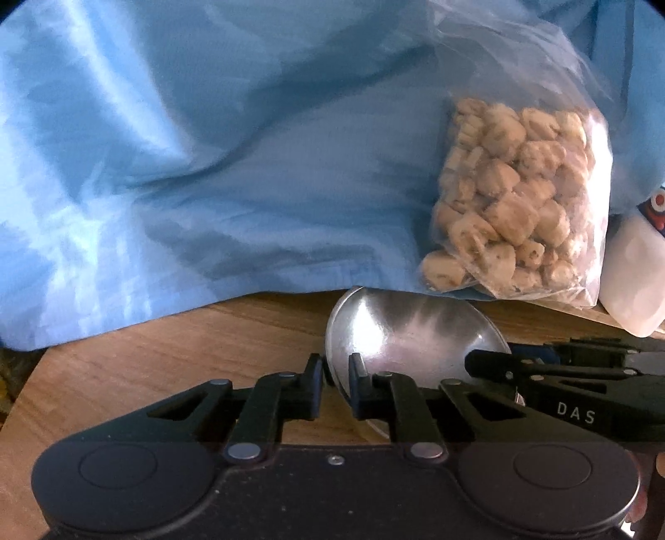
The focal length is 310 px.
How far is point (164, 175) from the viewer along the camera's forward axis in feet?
0.625

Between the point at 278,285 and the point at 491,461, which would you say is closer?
the point at 491,461

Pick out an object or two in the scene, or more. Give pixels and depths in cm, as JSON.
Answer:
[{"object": "blue cloth", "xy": [187, 166], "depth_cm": 19.5}]

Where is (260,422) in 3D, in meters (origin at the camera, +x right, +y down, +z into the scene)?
(-0.019, 0.033, 0.071)

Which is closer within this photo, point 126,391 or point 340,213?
point 126,391

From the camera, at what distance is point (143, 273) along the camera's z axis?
0.205 m

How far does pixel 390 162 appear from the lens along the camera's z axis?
0.231 meters

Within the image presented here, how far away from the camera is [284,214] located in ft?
0.701

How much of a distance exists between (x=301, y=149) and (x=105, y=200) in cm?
15.6

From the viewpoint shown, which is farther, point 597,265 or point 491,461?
point 597,265

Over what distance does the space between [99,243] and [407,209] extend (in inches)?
9.34

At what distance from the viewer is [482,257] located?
16.4 cm

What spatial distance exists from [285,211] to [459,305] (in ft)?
0.454

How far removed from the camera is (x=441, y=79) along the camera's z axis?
189 millimetres

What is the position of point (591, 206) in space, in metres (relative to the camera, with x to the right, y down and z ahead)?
(0.160, -0.051, 0.142)

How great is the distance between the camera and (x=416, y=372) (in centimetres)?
18.6

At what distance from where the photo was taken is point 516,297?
0.168 meters

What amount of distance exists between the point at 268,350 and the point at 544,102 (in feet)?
0.818
